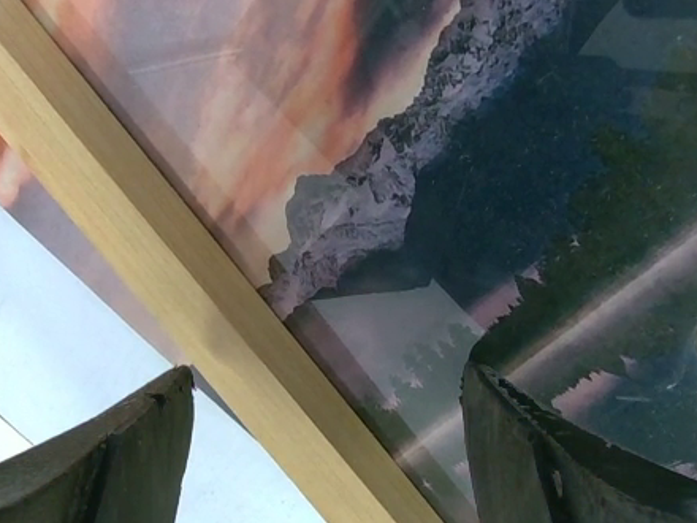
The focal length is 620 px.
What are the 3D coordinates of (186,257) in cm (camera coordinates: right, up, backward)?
(-4.0, 0.1, -15.4)

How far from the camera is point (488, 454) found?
4.84 inches

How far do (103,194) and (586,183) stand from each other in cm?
11.1

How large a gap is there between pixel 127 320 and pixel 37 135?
0.064 meters

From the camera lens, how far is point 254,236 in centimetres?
15.9

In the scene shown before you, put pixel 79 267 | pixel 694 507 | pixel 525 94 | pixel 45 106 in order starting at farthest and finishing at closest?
pixel 79 267 → pixel 45 106 → pixel 525 94 → pixel 694 507

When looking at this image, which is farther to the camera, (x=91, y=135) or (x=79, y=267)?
(x=79, y=267)

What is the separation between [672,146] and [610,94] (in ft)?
0.048

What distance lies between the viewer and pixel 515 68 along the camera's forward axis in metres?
0.119

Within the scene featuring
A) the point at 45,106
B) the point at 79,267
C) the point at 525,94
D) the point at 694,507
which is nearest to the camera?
the point at 694,507

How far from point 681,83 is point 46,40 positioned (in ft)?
0.469

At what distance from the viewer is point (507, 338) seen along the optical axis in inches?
5.60

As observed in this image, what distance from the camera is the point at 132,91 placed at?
0.156 meters

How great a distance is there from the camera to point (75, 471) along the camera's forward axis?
0.082m

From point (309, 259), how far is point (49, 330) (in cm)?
11.1

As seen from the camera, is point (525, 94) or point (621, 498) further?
point (525, 94)

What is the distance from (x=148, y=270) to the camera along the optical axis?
15.7 centimetres

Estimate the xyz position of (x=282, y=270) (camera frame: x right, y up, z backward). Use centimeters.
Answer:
(-1.7, -0.2, -16.0)

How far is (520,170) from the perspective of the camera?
0.414 feet

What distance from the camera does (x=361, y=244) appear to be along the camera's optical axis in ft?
0.484

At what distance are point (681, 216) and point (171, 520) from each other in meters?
0.118

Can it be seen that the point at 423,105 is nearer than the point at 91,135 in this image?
Yes

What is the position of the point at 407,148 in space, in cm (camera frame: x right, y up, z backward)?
(1.2, 2.4, -13.4)
